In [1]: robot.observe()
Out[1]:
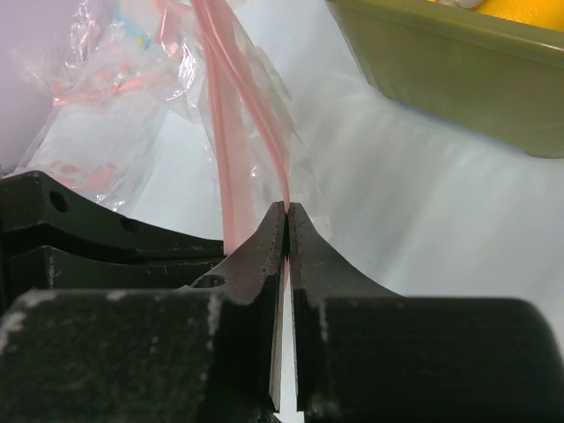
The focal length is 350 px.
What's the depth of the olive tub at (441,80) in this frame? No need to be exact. 240 mm.
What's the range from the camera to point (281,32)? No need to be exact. 452 mm.
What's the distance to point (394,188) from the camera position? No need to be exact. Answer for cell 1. 321 mm.
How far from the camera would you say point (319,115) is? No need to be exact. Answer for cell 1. 384 mm.
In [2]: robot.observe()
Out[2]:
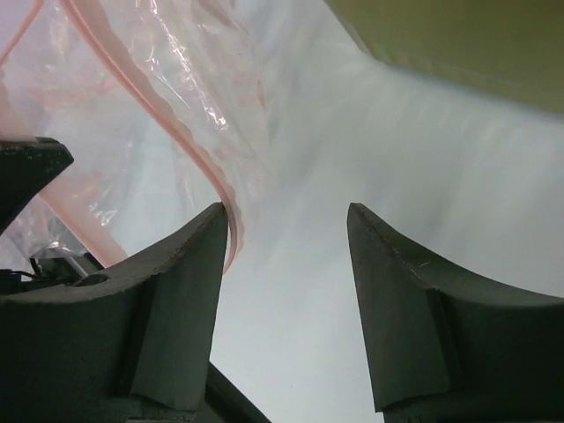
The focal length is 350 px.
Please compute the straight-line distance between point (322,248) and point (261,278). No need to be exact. 71 mm.
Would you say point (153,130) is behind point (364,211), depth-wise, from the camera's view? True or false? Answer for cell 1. True.
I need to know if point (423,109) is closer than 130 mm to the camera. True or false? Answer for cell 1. False.
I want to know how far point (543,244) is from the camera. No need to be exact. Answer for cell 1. 266 mm.
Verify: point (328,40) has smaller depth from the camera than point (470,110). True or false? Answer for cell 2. False.
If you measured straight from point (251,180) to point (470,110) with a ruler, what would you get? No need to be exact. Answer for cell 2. 200 mm.
